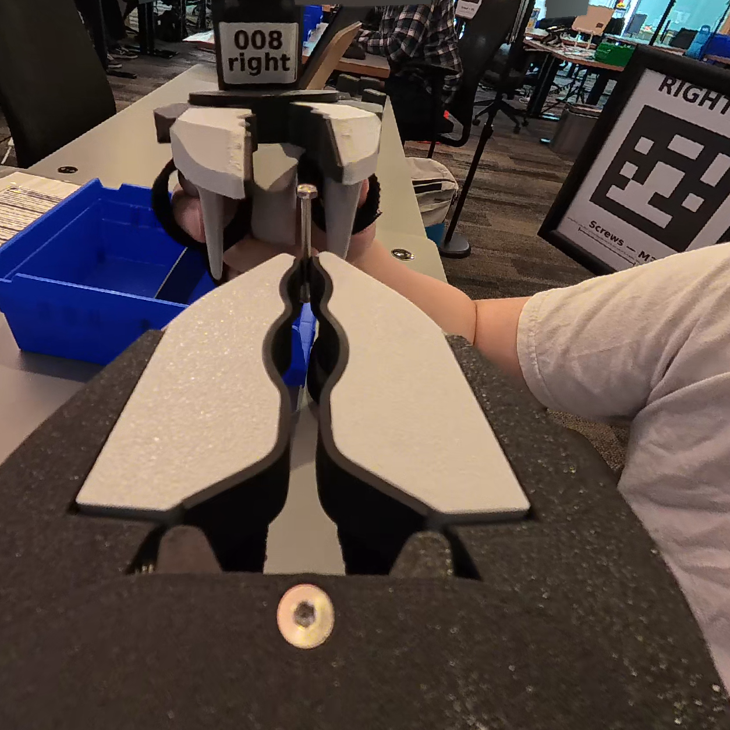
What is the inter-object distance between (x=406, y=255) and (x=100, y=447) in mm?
703

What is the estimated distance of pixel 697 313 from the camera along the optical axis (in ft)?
1.122

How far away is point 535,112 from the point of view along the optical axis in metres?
4.721

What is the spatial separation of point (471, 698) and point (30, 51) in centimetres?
142.7

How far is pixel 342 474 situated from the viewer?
0.242 ft

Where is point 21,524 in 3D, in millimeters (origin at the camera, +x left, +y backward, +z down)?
(45, -60, 20)

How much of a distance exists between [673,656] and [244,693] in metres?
0.046

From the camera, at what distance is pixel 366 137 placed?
13.7 centimetres

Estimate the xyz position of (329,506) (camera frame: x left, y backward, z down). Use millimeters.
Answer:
(7, -81, 22)

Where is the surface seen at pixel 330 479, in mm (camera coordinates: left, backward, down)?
(6, -78, 17)

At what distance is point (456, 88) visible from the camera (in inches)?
82.64

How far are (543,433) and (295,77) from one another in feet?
0.741

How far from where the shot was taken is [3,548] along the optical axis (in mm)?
58

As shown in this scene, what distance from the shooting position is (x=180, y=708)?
0.047 meters

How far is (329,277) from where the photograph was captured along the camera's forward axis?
0.367ft

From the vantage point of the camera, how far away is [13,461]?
6.6cm
